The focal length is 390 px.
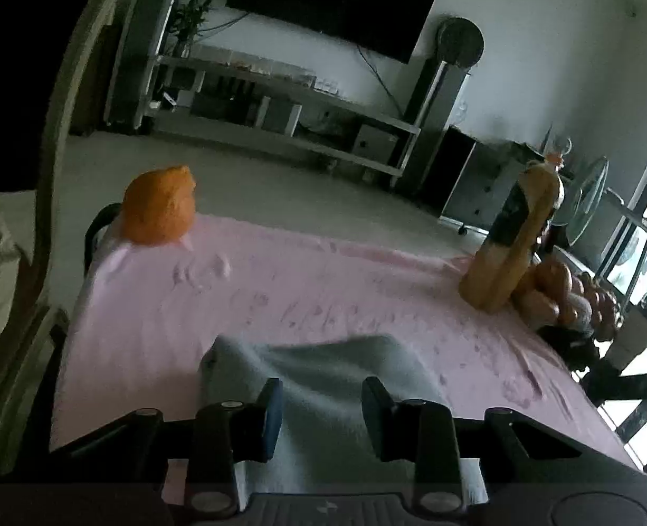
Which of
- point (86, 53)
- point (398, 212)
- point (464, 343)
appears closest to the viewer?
point (86, 53)

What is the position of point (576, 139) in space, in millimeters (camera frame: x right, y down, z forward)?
(2142, -1102, 2751)

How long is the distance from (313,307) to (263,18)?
2144mm

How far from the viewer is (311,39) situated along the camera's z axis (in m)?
2.097

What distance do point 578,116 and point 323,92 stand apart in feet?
7.320

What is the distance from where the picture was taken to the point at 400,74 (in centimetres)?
232.7

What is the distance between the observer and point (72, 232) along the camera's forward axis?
1094 mm

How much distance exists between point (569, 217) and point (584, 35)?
6.166ft

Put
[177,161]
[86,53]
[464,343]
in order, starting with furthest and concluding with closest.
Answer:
[177,161] → [464,343] → [86,53]

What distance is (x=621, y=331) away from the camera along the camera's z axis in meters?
0.643

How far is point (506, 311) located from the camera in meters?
0.643

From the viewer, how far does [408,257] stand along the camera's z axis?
67.1 centimetres

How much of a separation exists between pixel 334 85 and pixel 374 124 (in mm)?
352

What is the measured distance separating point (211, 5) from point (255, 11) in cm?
26.0

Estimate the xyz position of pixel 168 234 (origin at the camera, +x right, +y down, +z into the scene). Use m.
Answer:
(-0.190, -0.038, 0.459)

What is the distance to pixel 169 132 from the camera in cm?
214.4

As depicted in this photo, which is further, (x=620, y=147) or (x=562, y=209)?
(x=620, y=147)

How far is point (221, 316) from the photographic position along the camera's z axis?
15.71 inches

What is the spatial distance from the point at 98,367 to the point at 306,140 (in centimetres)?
206.5

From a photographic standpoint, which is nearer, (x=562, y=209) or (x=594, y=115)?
(x=562, y=209)

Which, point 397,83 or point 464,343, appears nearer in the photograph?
point 464,343

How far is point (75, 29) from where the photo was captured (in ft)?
0.935

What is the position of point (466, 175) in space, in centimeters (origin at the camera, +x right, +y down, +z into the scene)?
(89.4, -56.6, 233.6)
